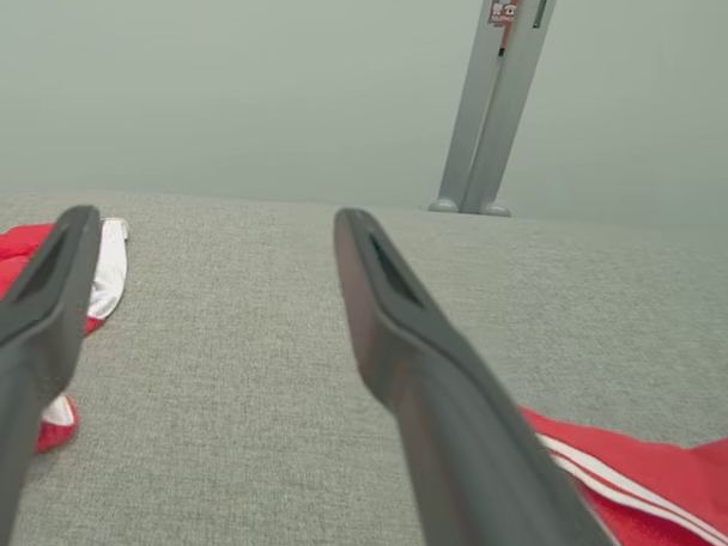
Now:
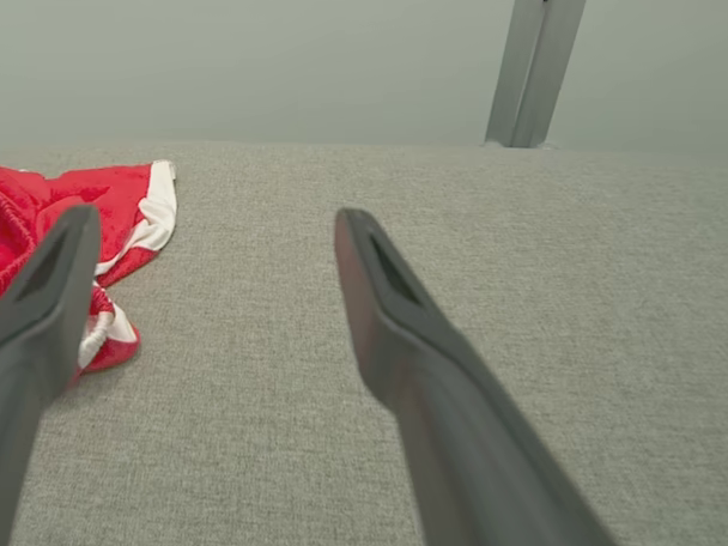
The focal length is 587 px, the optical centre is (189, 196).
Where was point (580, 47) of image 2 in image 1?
[529, 112]
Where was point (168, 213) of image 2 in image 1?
[117, 278]
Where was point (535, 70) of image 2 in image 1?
[487, 132]
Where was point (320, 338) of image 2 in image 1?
[264, 422]
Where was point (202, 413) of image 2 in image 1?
[139, 506]
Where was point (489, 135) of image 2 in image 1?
[441, 193]
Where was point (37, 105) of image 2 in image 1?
out of view
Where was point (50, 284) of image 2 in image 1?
on the gripper
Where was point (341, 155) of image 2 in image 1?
[296, 217]
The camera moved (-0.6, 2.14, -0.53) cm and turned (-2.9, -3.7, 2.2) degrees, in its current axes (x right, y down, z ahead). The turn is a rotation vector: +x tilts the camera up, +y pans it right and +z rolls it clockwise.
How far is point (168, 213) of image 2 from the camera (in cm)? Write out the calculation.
In image 1: (117, 278)
Lens distortion: small
With the camera's turn undone = (117, 278) rotated by (2.9, 3.7, -2.2) degrees = (158, 249)
Disparity in y = 249 - 213 = 36 px
Pixels from centre = 249 - 196 = 53 px
Depth = (focal length · move down - pixels from centre · move ahead) / disparity = (587 · 2.14 - 53 · (-0.53)) / 36 = (1256.18 - (-28.09)) / 36 = 1284.27 / 36 = 35.7 cm
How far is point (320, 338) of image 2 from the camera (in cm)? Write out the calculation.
In image 1: (264, 422)
Lens distortion: small
With the camera's turn undone = (264, 422) rotated by (2.9, 3.7, -2.2) degrees = (309, 387)
Disparity in y = 387 - 338 = 49 px
Pixels from centre = 387 - 196 = 191 px
Depth = (focal length · move down - pixels from centre · move ahead) / disparity = (587 · 2.14 - 191 · (-0.53)) / 49 = (1256.18 - (-101.23)) / 49 = 1357.41 / 49 = 27.7 cm
